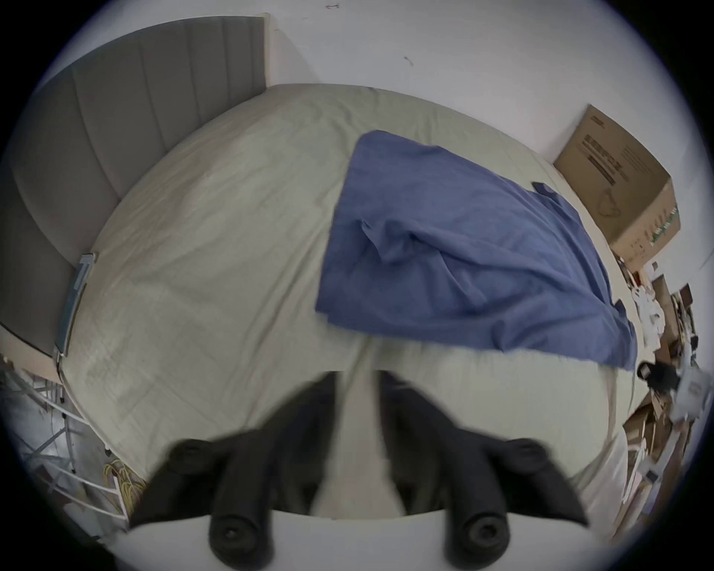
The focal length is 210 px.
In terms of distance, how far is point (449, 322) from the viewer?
174 millimetres

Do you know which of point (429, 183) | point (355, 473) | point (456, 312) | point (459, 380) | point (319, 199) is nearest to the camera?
point (355, 473)

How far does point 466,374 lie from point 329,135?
0.406 metres

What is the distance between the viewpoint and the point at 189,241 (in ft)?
0.595

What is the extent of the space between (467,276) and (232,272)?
0.228m

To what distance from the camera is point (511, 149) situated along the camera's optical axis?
0.515 meters

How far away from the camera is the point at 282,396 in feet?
0.437

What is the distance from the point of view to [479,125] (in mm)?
589

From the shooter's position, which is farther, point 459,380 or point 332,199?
point 332,199

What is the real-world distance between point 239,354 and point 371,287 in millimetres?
122

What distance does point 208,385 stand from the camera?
12.6cm

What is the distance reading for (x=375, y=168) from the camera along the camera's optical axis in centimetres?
27.2

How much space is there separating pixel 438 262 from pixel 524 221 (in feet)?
0.813

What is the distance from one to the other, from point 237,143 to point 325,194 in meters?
0.240

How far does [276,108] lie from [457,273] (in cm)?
57.6

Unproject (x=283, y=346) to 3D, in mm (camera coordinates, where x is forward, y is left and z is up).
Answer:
(151, 56, -45)

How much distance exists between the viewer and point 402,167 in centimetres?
28.4

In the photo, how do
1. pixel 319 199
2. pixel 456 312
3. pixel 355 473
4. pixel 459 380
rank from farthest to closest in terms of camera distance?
1. pixel 319 199
2. pixel 456 312
3. pixel 459 380
4. pixel 355 473

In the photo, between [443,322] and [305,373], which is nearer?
[305,373]

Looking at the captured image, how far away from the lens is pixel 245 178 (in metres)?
0.236

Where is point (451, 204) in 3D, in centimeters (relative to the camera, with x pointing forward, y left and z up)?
(25.9, -12.9, 11.3)

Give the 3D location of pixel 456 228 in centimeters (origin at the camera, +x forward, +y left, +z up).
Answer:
(23.6, -12.2, 7.2)

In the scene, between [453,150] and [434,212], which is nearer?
[434,212]
